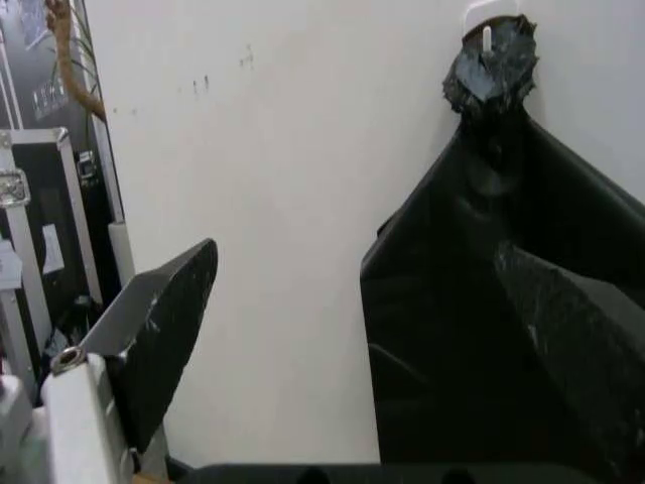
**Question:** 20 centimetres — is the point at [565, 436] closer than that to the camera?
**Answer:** no

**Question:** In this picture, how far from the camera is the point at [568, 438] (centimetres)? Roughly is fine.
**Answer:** Looks like 29 centimetres.

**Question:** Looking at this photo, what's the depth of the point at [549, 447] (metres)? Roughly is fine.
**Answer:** Roughly 0.30 metres.

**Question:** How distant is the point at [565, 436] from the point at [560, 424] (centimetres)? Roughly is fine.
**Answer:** About 1 centimetre apart.

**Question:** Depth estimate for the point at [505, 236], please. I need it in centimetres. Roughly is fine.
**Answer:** 30 centimetres from the camera.

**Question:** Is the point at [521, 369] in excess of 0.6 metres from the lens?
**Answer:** no

